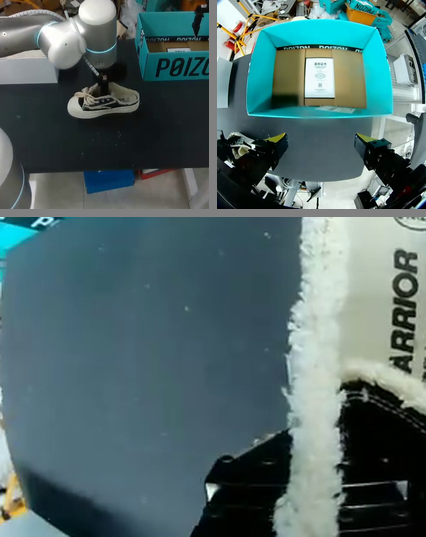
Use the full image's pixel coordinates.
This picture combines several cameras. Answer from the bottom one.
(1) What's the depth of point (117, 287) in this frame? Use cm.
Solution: 23.1 cm
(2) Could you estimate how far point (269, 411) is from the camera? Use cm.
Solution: 19.1 cm
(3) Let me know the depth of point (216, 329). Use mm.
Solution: 199 mm
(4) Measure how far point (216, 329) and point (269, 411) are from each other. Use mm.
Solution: 65 mm
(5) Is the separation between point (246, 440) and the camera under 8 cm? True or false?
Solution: False
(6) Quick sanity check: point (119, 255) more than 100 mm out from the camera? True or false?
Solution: True
